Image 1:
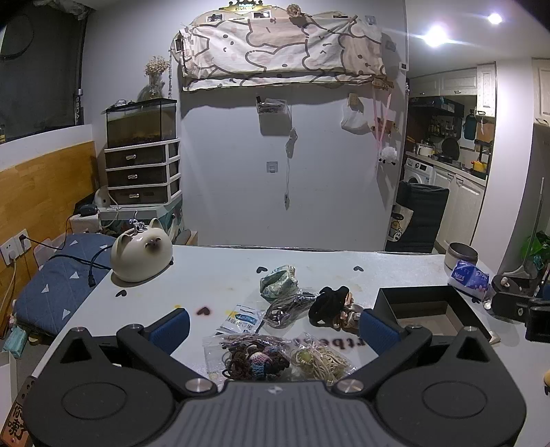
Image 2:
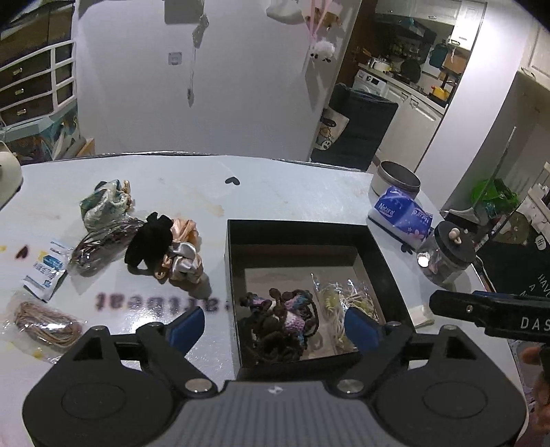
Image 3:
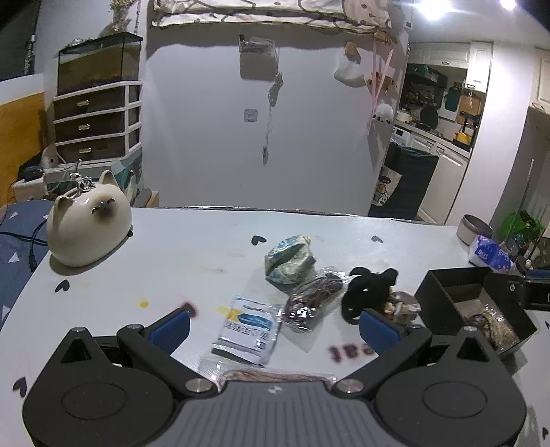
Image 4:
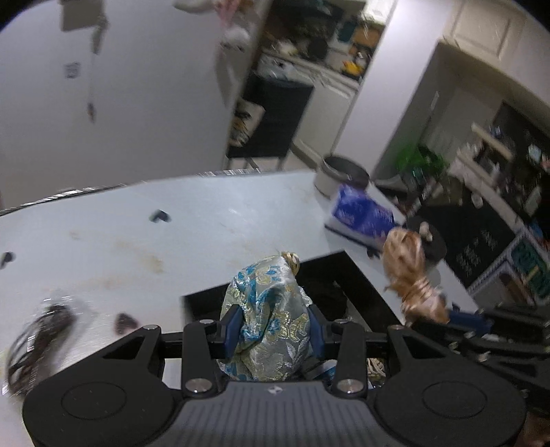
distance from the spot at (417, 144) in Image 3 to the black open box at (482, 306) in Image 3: 241.9cm.
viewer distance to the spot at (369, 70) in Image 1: 91.8cm.
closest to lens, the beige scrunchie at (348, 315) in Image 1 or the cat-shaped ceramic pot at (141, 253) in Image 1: The beige scrunchie.
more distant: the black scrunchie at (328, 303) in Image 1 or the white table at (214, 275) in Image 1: The white table.
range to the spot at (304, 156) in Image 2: 123.0cm.
